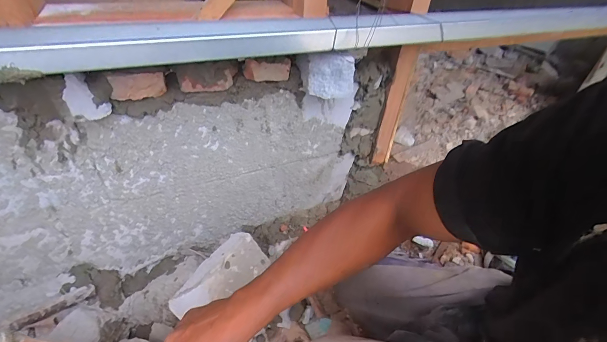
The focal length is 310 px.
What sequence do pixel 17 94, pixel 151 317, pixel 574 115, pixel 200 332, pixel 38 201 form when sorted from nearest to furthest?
pixel 574 115 < pixel 200 332 < pixel 17 94 < pixel 38 201 < pixel 151 317

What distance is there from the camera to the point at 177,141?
598 millimetres

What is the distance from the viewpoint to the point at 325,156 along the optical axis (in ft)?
2.648

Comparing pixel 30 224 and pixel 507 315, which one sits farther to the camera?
pixel 30 224

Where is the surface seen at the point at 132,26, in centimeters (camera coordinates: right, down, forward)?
(-25.2, -21.4, 45.6)

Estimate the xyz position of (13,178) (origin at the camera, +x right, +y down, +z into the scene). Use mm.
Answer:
(-478, 12, 509)

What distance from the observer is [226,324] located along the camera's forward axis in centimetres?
35.6

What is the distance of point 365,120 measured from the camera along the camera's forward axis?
0.776 metres

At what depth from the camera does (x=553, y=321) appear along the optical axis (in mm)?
236

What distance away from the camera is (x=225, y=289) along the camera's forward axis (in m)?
0.612

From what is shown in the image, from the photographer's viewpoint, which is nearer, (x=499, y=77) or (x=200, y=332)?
(x=200, y=332)

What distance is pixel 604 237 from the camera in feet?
0.650

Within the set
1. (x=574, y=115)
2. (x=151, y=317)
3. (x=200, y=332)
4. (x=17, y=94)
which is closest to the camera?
(x=574, y=115)

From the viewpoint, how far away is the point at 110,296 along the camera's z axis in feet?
2.125

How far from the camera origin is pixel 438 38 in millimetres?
631

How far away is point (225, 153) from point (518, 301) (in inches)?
21.58

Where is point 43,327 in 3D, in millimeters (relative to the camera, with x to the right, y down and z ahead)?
(-475, 285, 564)

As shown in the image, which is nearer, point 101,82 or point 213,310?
point 213,310

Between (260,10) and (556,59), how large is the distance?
2.240 meters

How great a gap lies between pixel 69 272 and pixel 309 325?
519 mm

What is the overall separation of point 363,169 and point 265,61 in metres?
0.466

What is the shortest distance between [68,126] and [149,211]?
0.240 metres

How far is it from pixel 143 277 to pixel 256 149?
399 millimetres
